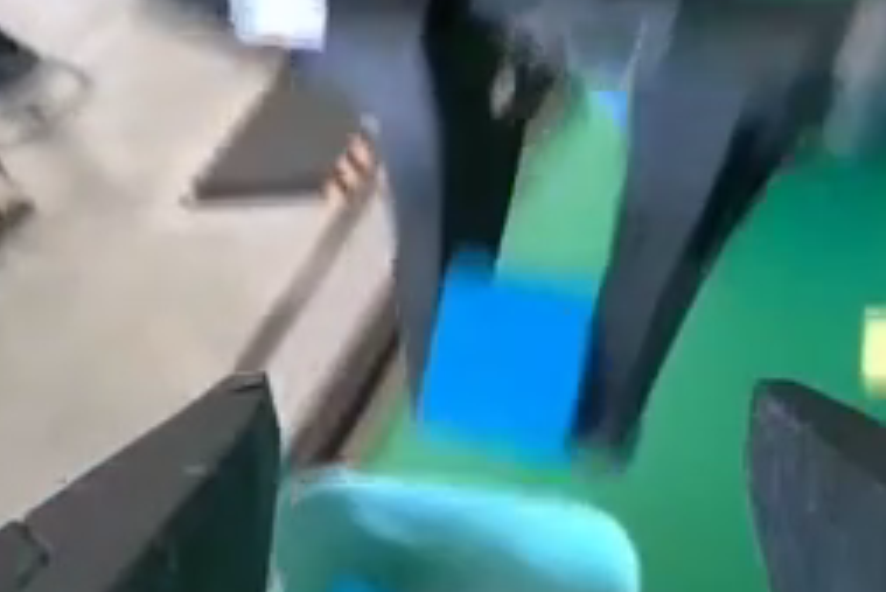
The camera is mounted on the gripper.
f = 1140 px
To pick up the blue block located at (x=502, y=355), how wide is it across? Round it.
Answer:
approx. 3 cm
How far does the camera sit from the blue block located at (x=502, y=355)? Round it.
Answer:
approx. 21 cm
